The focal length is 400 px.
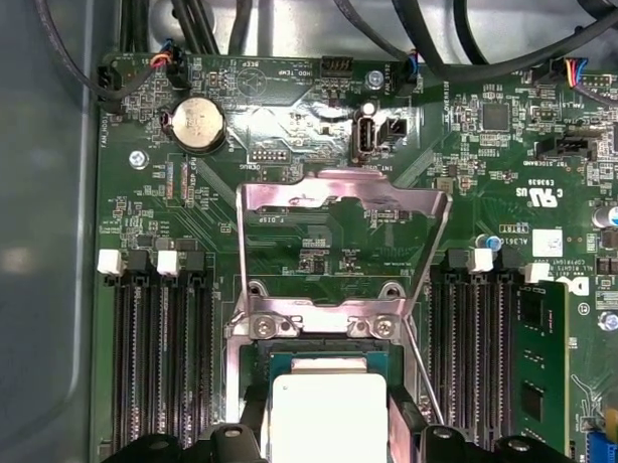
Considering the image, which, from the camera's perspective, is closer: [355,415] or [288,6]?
[355,415]

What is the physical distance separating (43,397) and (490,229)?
0.175 m

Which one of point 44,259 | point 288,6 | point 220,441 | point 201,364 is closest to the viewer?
point 220,441

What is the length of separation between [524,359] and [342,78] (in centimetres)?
13.2

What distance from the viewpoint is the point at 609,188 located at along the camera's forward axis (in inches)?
6.70

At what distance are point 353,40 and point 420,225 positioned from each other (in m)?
0.089

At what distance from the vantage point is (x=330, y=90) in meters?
0.164

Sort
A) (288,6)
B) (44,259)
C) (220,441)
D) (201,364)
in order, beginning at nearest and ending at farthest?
1. (220,441)
2. (44,259)
3. (201,364)
4. (288,6)

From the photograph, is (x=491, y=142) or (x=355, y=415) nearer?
(x=355, y=415)

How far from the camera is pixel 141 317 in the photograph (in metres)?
0.152

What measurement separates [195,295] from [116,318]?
0.032m

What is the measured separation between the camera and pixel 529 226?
16.7 cm

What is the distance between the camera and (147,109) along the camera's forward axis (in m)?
0.159

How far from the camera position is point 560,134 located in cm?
17.0

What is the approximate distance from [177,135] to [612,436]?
0.682 feet

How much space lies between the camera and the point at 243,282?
156mm

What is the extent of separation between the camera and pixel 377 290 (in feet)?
0.531

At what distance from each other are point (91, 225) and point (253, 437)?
10.3cm

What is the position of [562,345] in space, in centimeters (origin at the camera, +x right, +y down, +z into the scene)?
(8.5, 3.8, 13.4)

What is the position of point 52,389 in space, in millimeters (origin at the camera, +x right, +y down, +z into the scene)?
(-86, 53, 131)

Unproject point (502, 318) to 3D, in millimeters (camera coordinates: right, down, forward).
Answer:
(77, 35, 159)

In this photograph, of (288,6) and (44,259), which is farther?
(288,6)

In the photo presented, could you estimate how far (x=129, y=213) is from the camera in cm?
15.7
